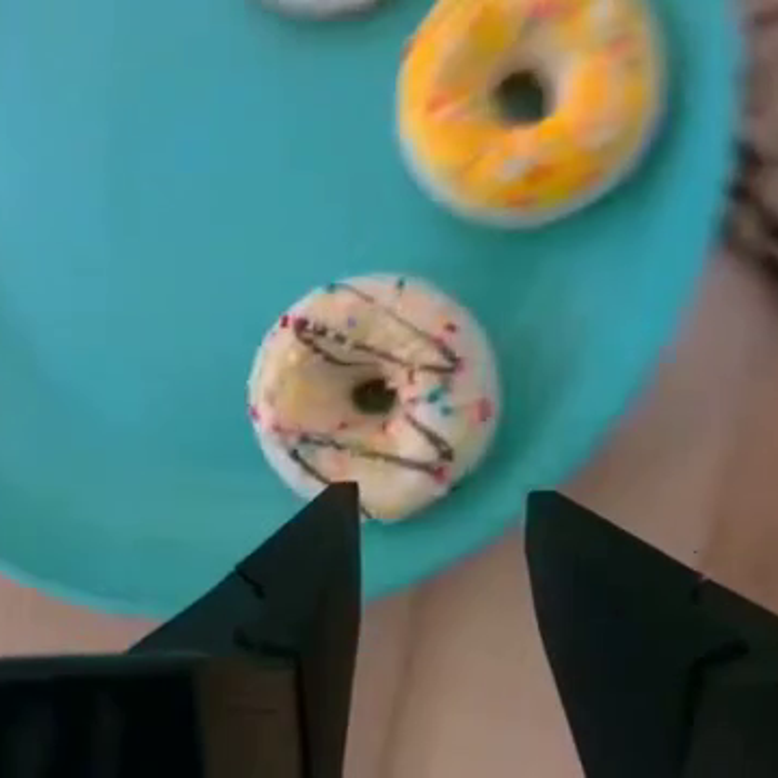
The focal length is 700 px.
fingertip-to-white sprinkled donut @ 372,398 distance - 3.6 cm.
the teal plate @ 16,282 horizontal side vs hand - Left.
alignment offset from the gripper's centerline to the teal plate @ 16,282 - 9.6 cm left, 2.5 cm up.
